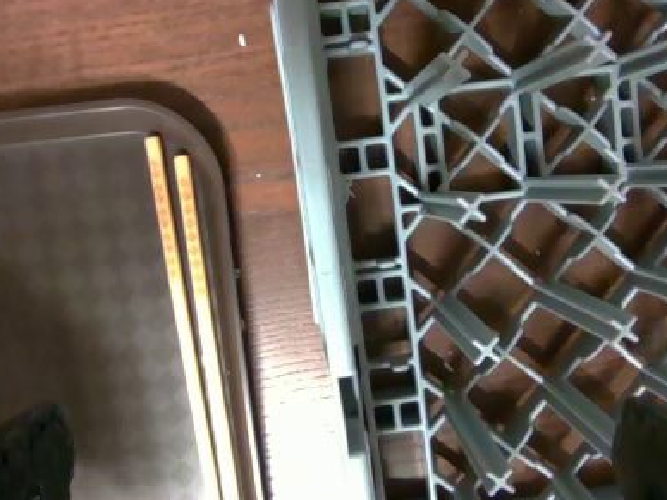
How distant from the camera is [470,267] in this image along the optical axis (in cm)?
28.5

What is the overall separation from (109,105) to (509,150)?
0.667 ft

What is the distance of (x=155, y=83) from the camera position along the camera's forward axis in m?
0.286

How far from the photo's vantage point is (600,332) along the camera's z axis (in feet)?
0.722

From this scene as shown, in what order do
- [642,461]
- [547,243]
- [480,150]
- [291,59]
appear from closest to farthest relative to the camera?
[642,461] → [291,59] → [480,150] → [547,243]

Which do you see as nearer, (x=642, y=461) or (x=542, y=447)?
(x=642, y=461)

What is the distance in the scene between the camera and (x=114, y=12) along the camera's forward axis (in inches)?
11.09

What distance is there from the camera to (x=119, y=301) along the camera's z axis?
297 mm

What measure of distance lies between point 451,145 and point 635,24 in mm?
110

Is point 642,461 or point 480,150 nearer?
point 642,461

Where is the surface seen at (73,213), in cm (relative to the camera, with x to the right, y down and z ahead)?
(-13.7, -1.9, 29.1)

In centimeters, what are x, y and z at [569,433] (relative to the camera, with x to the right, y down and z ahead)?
(12.9, 10.0, 30.5)

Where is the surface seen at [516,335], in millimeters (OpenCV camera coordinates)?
(93, 43, 283)

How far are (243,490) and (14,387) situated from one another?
0.449ft

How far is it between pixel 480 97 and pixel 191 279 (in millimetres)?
174

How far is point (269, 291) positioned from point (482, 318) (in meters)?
0.115

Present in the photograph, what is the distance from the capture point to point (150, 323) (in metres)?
0.299

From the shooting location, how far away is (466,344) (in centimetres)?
26.9

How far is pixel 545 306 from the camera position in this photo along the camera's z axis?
27.5 centimetres

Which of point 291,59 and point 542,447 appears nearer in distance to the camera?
point 291,59

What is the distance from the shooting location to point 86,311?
297mm

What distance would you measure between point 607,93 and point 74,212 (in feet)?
0.910

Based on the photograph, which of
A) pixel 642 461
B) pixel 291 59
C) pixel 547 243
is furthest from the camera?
pixel 547 243
